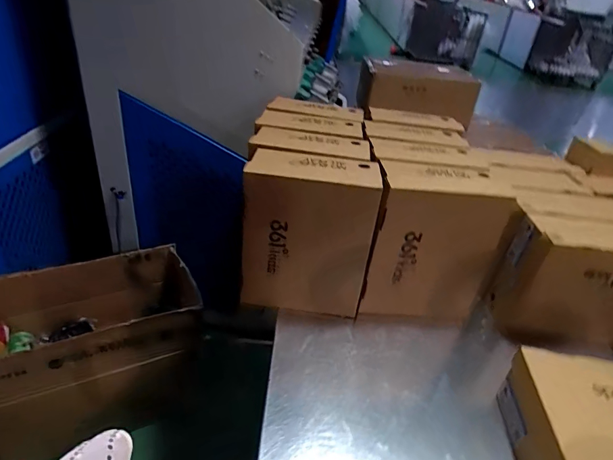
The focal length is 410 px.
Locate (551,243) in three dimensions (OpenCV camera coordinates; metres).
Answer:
(0.465, 0.025, 0.779)

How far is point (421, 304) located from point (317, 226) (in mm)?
291

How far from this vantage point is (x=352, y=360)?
2.593 feet

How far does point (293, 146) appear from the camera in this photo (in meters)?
0.850

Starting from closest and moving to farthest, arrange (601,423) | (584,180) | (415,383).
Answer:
(601,423) → (415,383) → (584,180)

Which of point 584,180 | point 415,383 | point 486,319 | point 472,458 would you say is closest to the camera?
point 472,458

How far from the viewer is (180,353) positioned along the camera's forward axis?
1.242 m

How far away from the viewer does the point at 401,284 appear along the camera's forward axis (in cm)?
85.0

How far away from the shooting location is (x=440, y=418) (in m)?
0.717

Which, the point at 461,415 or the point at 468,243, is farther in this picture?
the point at 468,243

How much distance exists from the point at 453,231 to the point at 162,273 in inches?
41.29

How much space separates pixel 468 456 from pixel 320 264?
0.412 metres

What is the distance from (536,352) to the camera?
696mm

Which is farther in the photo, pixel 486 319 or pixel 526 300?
pixel 486 319

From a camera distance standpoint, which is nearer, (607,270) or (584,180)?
(607,270)

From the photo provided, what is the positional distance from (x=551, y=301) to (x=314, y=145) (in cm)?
56.0

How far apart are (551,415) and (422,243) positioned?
0.343m

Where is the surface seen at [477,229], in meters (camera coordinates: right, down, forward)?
(0.328, -0.001, 0.787)

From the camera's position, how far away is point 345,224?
0.771 metres

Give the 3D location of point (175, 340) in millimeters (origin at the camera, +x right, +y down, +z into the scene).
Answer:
(-386, 325, 1208)

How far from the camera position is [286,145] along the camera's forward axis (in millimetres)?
850

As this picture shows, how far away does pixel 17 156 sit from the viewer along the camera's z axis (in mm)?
1333

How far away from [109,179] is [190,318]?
0.644 m
